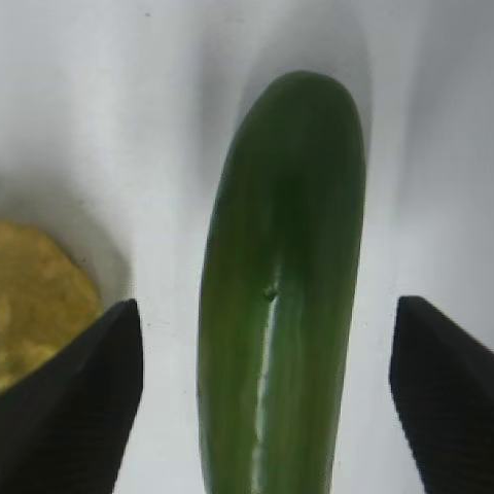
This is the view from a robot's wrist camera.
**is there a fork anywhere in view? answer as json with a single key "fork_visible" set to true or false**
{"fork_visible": false}

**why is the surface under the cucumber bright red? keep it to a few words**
it's not red, it's whitish-grey

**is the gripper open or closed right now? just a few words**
it's open

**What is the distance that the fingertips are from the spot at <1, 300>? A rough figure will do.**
8 cm

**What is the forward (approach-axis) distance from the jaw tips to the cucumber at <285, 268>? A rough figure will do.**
2 cm

